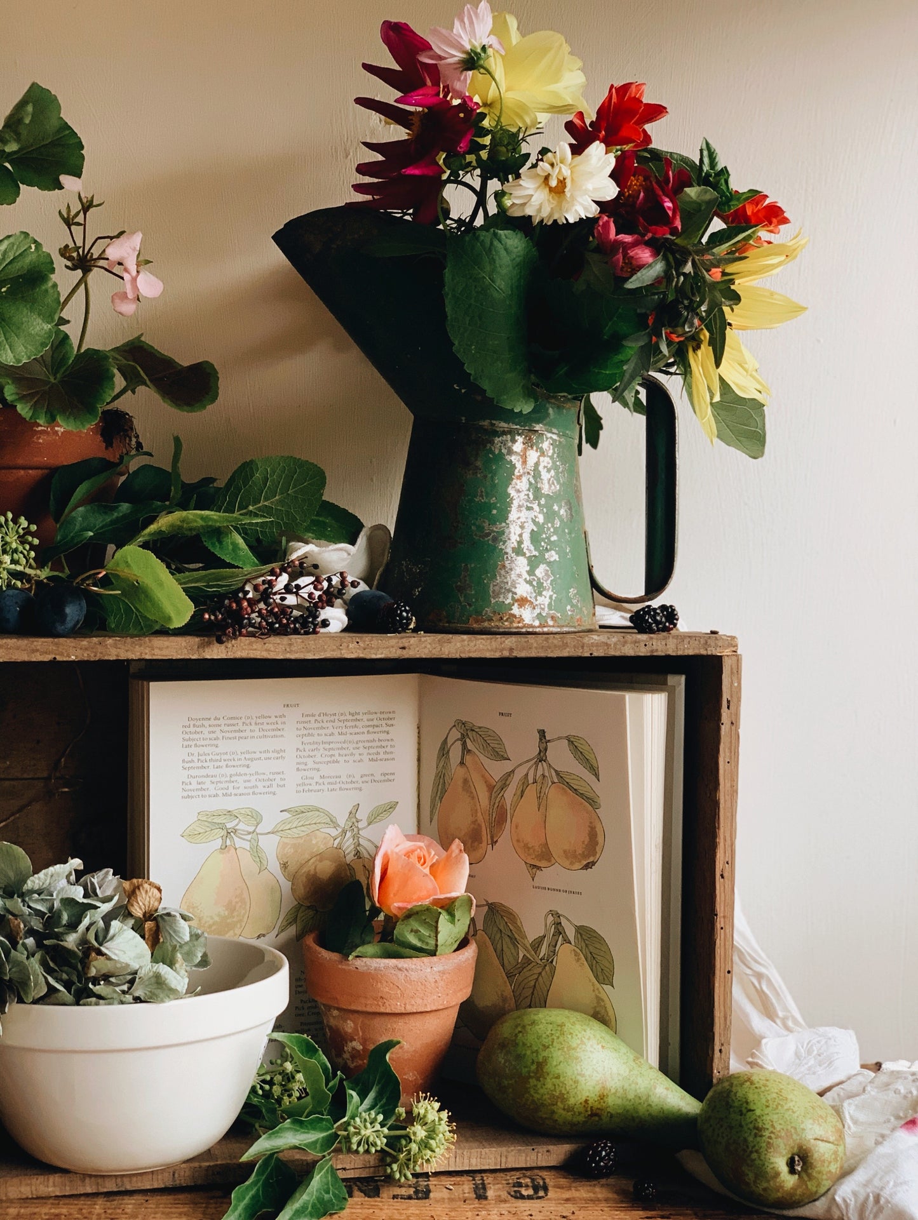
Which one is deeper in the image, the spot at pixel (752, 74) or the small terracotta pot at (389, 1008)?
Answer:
The spot at pixel (752, 74).
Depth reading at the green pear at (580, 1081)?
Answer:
31.6 in.
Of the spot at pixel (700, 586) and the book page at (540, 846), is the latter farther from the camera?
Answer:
No.
